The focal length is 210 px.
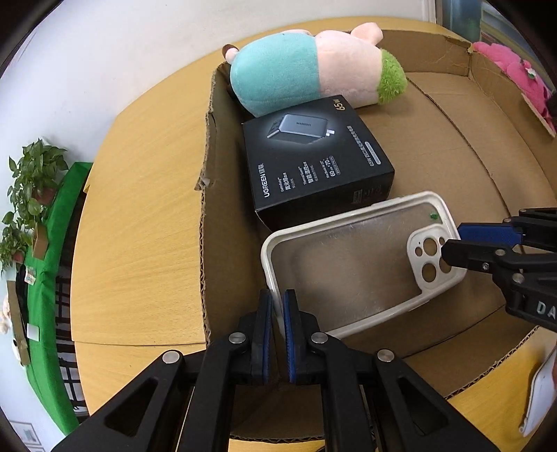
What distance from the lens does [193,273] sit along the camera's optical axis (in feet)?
0.64

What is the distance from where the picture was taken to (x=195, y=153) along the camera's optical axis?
0.26 meters

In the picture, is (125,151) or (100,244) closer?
(100,244)

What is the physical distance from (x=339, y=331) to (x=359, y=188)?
9.7 centimetres

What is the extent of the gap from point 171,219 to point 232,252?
150mm

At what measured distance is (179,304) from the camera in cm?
19.0

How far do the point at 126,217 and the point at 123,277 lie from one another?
3.72 inches

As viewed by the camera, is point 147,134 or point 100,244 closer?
point 100,244

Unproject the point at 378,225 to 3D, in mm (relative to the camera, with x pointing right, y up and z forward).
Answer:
(78, 11, 148)

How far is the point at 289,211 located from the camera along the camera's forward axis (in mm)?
142

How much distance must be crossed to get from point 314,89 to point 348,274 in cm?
16.6

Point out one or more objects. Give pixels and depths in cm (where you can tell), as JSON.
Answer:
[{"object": "pink-and-teal plush toy", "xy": [313, 66], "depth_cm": 14.5}, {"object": "cardboard box", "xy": [463, 167]}, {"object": "wooden table", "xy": [139, 226], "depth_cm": 24.8}, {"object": "black UGREEN charger box", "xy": [313, 163], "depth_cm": 13.6}, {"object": "pink plush", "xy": [519, 77]}]

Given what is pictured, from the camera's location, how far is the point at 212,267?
100 millimetres

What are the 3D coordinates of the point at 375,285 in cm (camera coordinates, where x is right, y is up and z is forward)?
(7.0, -3.2, 13.6)

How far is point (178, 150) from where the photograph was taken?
10.96 inches

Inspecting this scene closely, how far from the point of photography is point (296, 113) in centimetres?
15.8

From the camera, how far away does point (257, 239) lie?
161 mm

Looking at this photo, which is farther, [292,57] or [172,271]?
[172,271]
